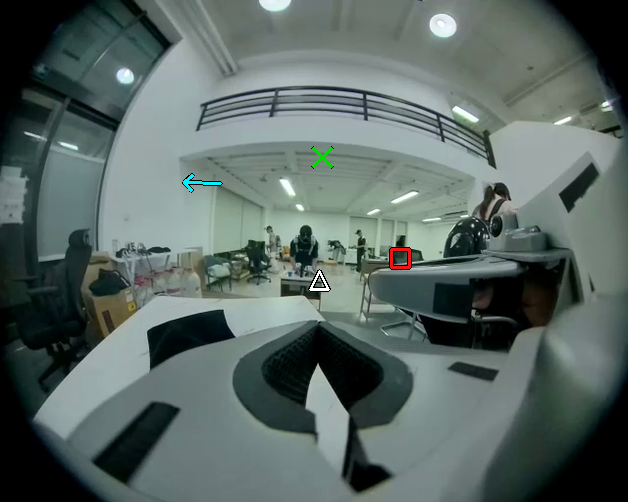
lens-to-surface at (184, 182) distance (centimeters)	207
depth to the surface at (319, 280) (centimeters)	204
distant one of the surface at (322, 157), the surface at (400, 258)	surface at (322, 157)
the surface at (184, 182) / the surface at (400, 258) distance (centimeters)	366
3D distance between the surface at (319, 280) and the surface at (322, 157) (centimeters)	232
